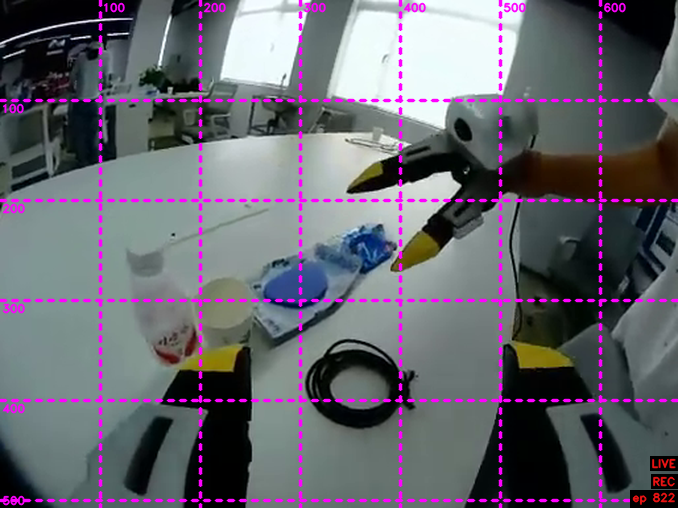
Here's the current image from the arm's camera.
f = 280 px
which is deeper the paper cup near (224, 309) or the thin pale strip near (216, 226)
The thin pale strip
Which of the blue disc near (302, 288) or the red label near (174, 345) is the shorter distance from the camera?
The red label
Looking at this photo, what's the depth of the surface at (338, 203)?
Approximately 0.721m
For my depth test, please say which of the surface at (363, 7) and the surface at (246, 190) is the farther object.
The surface at (363, 7)
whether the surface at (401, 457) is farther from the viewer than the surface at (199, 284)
No
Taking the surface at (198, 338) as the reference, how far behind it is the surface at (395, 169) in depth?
Approximately 0.048m
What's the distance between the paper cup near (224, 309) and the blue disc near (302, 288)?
Approximately 0.158m
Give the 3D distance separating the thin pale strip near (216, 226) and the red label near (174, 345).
Approximately 0.359m
